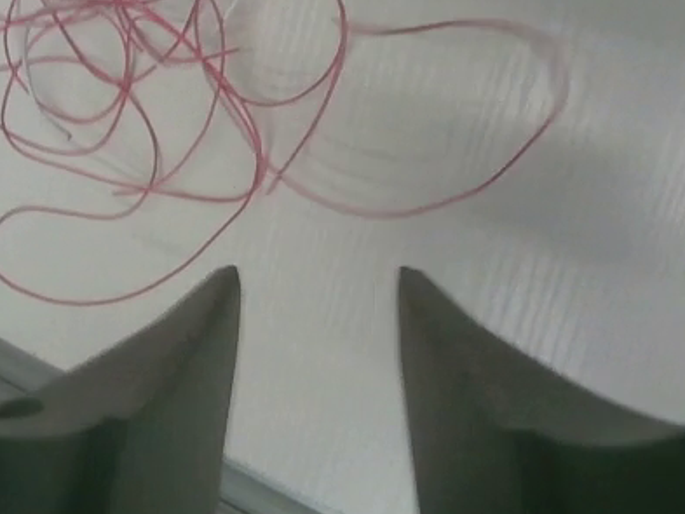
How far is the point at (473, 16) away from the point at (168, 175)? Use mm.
I'd say 130 mm.
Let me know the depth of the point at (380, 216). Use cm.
23.9 cm.
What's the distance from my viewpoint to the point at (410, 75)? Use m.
It's about 0.225 m away.
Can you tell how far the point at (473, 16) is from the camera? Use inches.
8.4 in or so.
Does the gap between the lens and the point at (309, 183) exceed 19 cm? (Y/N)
Y
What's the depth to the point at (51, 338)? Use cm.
Close to 31.4 cm.
